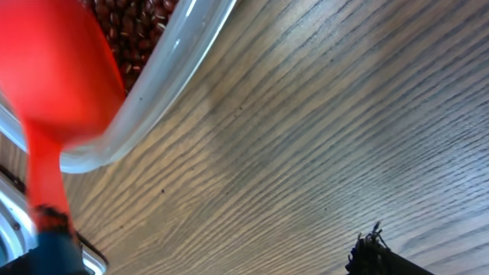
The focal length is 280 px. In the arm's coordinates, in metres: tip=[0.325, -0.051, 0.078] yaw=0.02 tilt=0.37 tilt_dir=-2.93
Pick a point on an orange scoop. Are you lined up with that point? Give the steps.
Orange scoop: at (43, 46)
Where the gripper would land: (271, 142)
Error right in the image: about -0.070 m
Error up in the image: about 0.061 m
Image right, in the arm's axes = (cos(yaw), sin(yaw)) = (cos(0.02), sin(0.02)) = (1.000, 0.020)
Image up, in the arm's axes = (-sin(yaw), cos(yaw)) = (-0.020, 1.000)
Move = error right * image right + error up * image up = -0.070 * (1.000, 0.020) + 0.061 * (-0.020, 1.000) = (-0.071, 0.060) m
Goal = tip + move = (0.325, -0.051) + (-0.071, 0.060) = (0.254, 0.009) m
Length of the move = sqrt((-0.071)^2 + 0.060^2) = 0.093 m
Lined up (within 0.02 m)? 0.093 >= 0.02, so no
